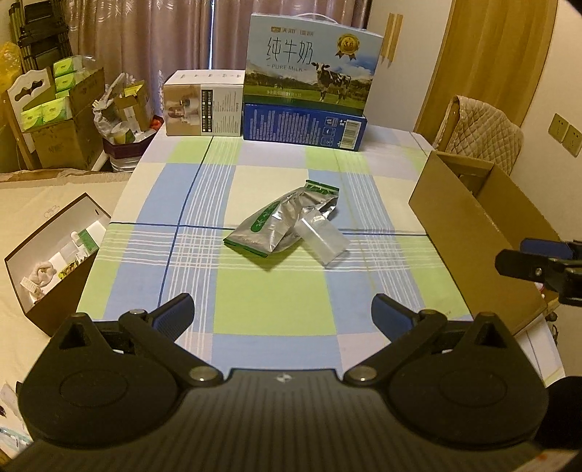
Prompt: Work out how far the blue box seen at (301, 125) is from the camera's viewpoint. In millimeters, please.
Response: Approx. 579 millimeters.

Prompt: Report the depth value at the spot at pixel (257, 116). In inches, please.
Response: Approx. 22.0 inches.

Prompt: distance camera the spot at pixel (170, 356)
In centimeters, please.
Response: Approx. 6.5 centimeters.

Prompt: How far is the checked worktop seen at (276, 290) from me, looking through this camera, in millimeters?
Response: Approx. 348 millimeters.

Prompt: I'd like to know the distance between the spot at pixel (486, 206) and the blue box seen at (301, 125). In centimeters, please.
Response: Approx. 47.3 centimeters.

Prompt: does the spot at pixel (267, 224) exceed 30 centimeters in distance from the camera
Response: Yes.

